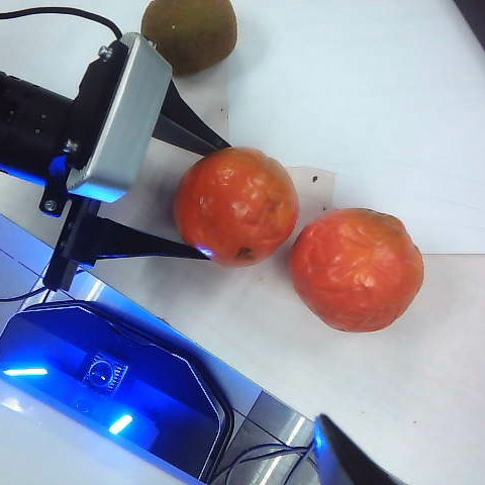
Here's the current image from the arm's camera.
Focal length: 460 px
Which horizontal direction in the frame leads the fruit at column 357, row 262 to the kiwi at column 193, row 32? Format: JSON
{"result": "left"}
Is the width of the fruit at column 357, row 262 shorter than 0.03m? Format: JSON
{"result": false}
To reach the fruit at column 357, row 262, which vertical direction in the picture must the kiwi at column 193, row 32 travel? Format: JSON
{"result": "down"}
